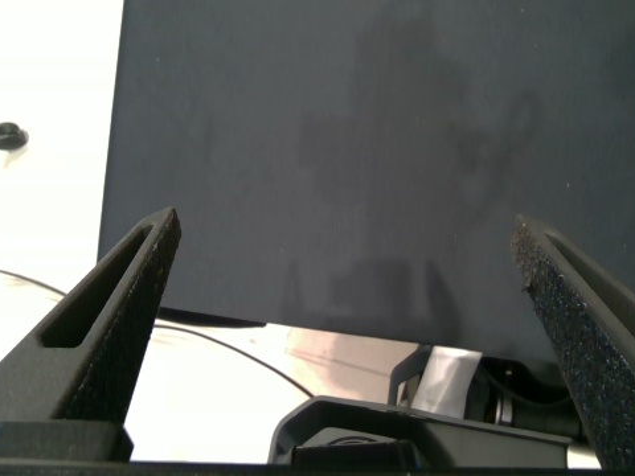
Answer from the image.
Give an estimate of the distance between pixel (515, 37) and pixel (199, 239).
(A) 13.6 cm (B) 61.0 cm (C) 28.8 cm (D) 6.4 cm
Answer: C
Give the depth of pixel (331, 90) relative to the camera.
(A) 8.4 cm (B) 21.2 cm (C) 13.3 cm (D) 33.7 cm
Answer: D
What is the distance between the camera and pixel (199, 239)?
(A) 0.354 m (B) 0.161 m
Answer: A
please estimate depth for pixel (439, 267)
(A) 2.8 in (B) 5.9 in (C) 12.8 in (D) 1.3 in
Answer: C
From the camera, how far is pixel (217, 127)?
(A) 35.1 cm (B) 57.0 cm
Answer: A
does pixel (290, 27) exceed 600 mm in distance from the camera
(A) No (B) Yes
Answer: A
